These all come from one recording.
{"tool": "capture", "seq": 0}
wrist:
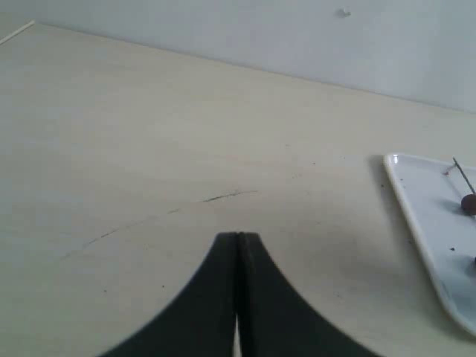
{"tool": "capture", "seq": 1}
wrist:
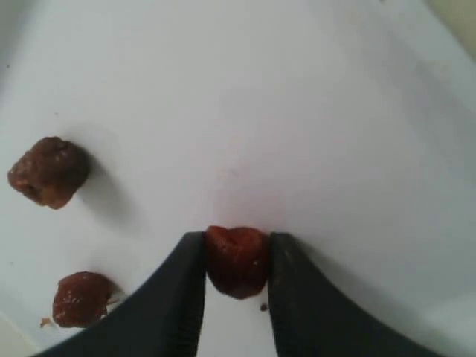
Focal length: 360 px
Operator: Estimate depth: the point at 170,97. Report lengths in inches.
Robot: 4.7
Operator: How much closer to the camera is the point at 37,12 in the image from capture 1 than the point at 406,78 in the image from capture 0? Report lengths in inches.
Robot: 21.8
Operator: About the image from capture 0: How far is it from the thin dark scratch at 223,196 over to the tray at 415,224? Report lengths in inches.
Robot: 8.7
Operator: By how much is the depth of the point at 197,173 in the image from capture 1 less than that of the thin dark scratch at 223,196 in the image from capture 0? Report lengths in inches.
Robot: 10.9
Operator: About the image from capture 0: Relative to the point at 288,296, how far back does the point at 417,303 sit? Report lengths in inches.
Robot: 10.3
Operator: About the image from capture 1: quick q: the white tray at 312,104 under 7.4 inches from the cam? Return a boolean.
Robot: True
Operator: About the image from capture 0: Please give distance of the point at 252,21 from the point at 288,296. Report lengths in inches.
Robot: 24.5
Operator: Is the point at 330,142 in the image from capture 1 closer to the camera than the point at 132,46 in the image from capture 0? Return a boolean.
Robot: True
